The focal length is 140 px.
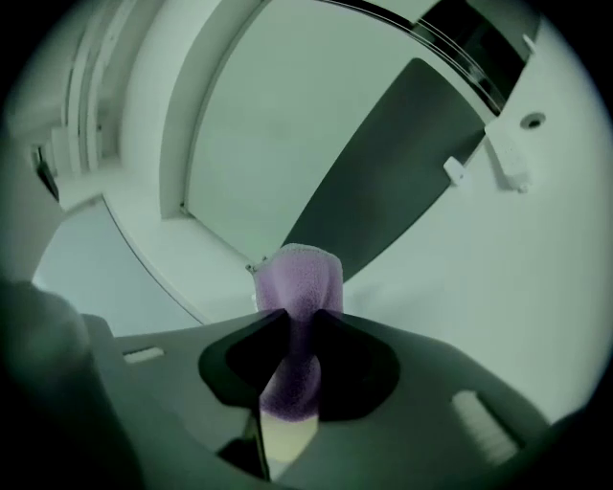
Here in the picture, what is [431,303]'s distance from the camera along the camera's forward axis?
0.176m

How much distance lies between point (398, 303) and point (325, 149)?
1.648 ft

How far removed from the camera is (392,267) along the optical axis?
31.5cm

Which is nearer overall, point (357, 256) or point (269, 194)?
point (357, 256)

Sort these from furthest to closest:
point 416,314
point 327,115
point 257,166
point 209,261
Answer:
point 209,261
point 257,166
point 327,115
point 416,314

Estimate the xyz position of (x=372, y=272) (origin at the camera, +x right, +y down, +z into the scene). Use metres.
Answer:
(0.188, 0.086, 0.378)

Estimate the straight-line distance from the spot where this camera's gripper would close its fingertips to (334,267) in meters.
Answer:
0.047

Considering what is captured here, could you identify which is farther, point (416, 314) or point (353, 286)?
point (353, 286)

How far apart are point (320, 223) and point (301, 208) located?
22.5cm

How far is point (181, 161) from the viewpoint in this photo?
24.05 inches

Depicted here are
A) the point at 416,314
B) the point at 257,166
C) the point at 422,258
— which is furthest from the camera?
the point at 257,166

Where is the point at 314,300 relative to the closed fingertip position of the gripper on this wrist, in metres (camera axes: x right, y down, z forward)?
(0.014, -0.009, -0.003)

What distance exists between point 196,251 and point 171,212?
1.194 feet

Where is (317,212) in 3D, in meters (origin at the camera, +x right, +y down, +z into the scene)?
(0.033, -0.074, 0.370)

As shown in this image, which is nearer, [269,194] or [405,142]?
[405,142]

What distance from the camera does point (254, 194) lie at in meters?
0.613

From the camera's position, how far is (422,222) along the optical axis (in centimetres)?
28.8

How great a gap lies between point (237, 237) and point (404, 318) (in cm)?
80.8

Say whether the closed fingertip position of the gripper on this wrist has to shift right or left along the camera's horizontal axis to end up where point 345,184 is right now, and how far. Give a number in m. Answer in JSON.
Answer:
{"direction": "right", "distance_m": 0.101}

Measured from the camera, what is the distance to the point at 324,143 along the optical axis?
442mm

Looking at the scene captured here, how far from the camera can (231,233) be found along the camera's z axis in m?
0.771

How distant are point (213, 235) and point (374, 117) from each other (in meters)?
0.999

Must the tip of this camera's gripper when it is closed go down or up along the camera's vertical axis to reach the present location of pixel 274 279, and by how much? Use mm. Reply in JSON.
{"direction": "up", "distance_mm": 22}

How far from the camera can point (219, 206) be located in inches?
27.69

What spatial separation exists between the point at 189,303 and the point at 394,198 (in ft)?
2.882

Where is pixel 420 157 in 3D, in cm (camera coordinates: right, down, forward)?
(24.9, -18.2, 23.8)

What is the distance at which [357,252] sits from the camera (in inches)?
15.66
